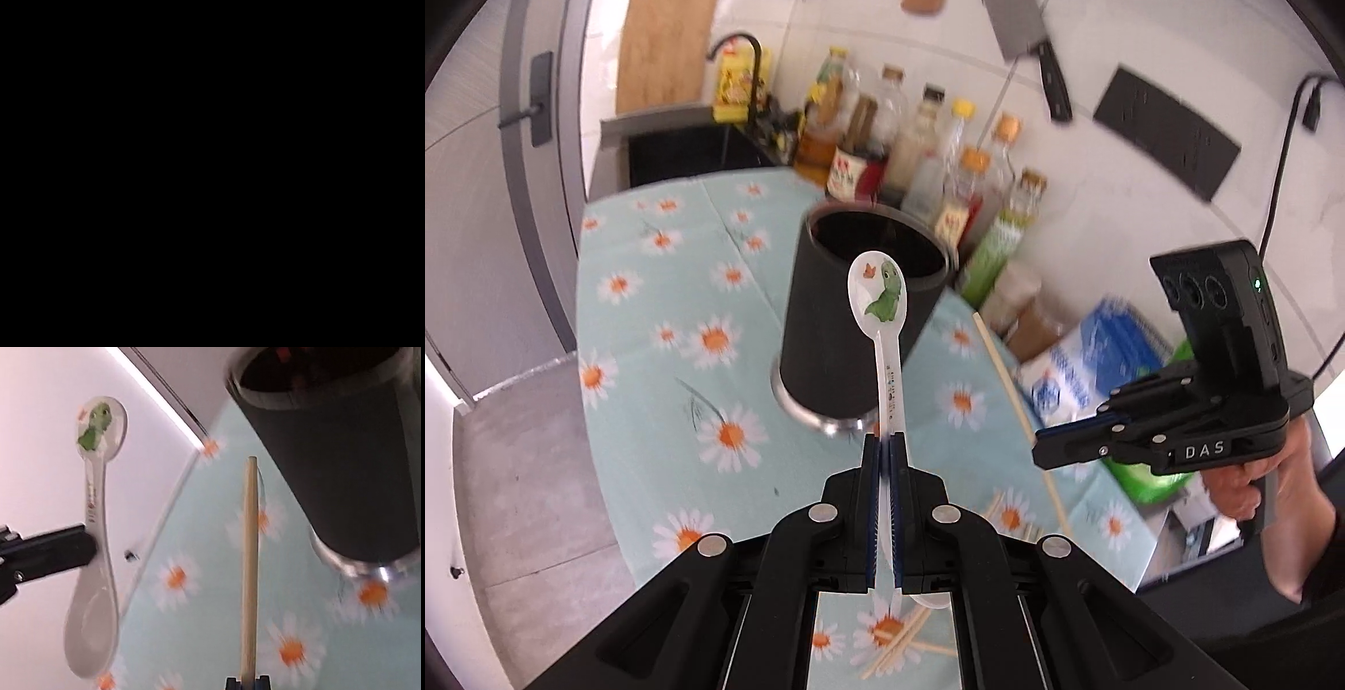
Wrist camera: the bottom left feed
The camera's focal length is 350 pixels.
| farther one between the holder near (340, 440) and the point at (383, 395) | the holder near (340, 440) |
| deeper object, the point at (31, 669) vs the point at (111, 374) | the point at (111, 374) |
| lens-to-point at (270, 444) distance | 7in |
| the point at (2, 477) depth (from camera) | 47in |
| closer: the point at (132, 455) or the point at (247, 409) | the point at (247, 409) |
